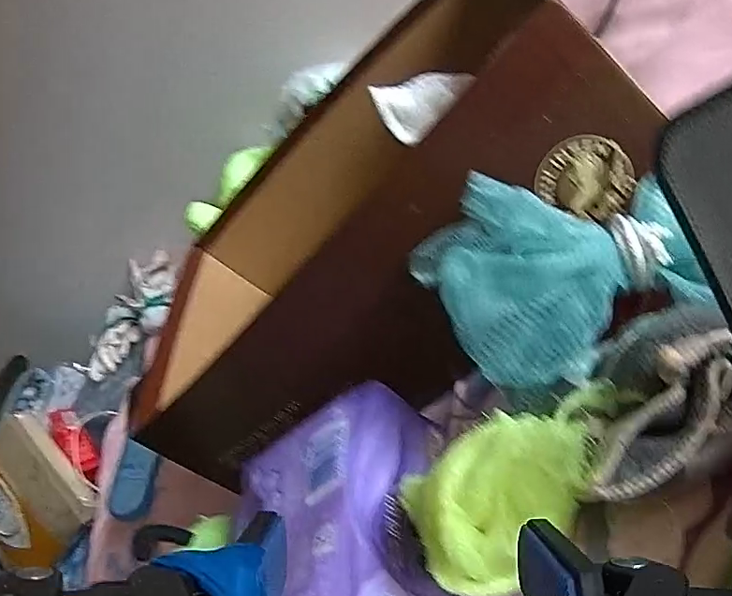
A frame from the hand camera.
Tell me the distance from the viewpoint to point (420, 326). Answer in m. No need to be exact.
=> 0.31
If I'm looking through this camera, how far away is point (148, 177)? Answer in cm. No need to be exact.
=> 90
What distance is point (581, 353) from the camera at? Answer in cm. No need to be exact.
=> 23
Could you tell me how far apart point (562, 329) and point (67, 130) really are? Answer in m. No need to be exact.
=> 0.81
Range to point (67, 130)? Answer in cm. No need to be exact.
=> 85
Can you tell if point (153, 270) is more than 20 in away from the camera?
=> yes
